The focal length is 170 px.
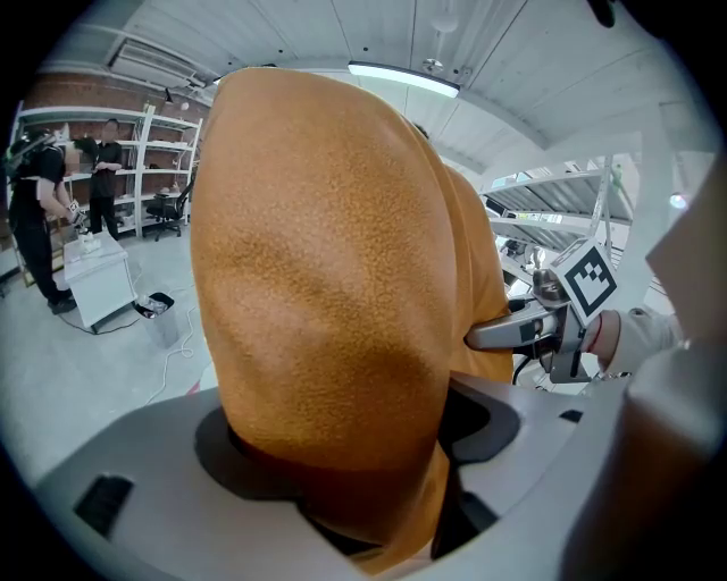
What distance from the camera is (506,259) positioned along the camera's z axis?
1.397 m

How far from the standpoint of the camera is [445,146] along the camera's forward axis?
278.5cm

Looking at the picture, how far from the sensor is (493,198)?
190.5cm
